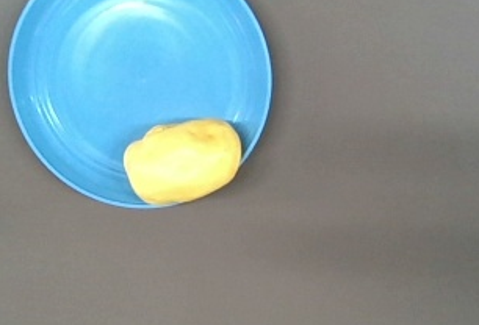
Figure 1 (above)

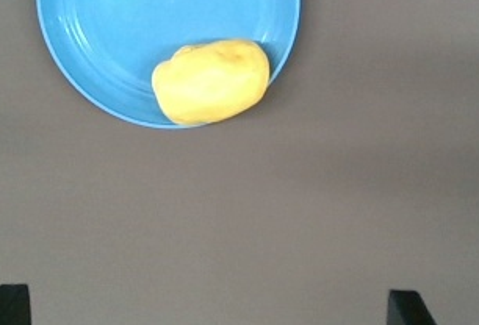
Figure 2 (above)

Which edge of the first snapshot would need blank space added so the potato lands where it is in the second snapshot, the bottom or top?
bottom
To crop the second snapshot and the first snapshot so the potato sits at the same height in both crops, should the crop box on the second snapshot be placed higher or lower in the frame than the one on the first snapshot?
higher
